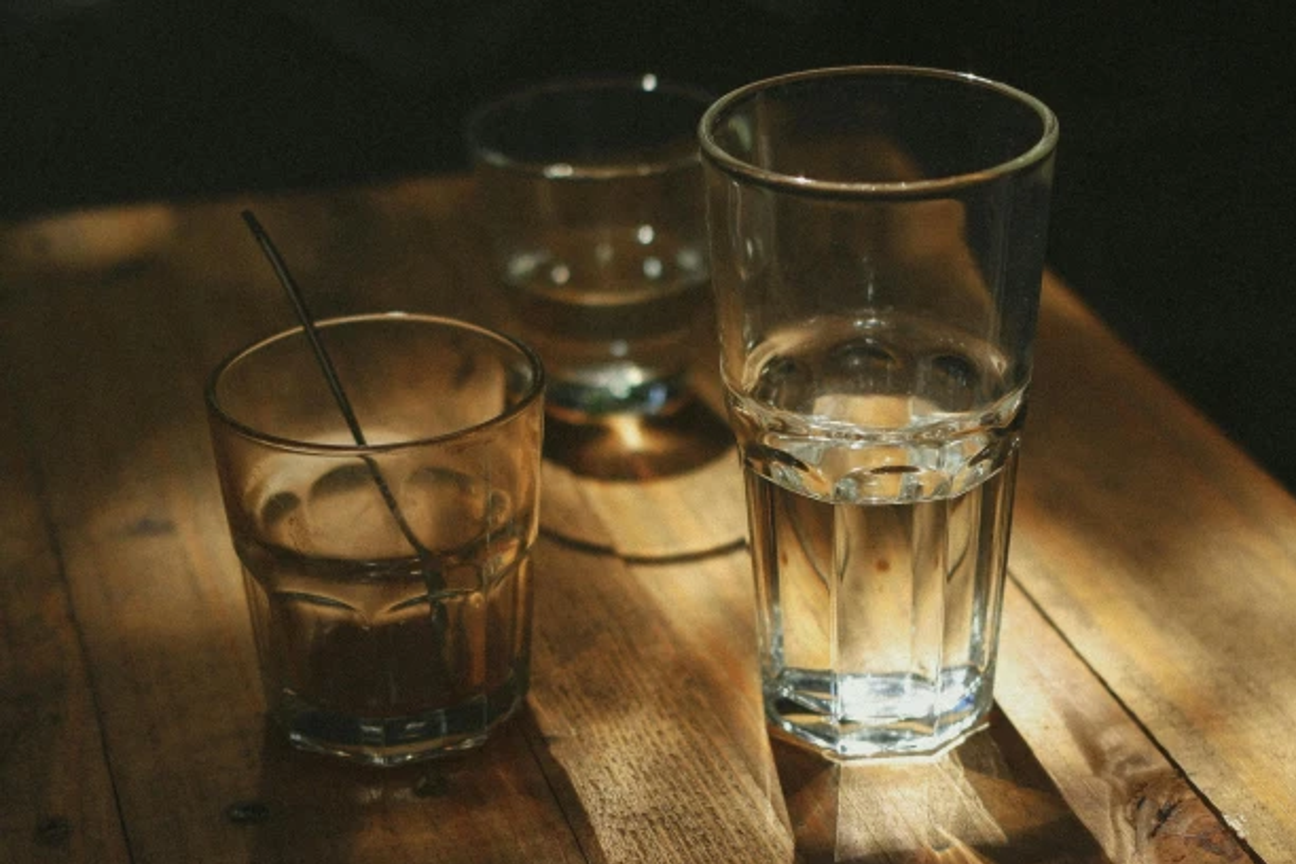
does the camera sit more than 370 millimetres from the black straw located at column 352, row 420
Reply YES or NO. YES
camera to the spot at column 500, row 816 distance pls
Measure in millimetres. I'd say 684 millimetres.
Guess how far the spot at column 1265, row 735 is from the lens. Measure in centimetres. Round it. 71 centimetres or so.
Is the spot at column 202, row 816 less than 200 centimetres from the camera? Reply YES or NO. YES
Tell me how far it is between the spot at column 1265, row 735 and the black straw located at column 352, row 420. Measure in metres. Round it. 0.23 metres or so.
